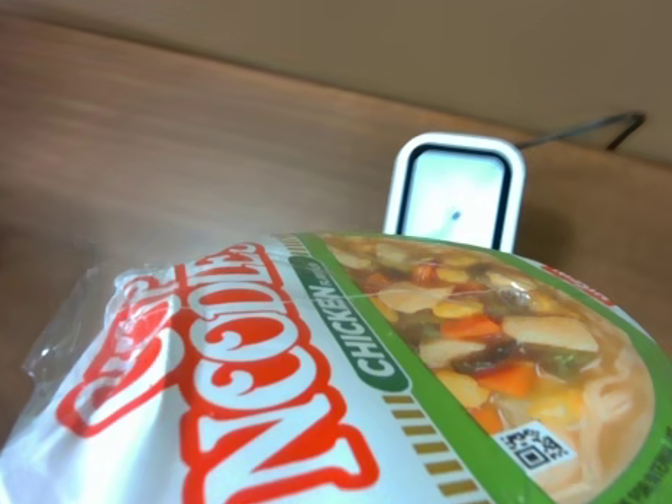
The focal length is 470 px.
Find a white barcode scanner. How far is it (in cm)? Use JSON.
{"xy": [459, 171], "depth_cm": 32.9}
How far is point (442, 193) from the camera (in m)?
0.330
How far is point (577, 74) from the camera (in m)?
0.347
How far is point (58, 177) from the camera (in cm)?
48.8
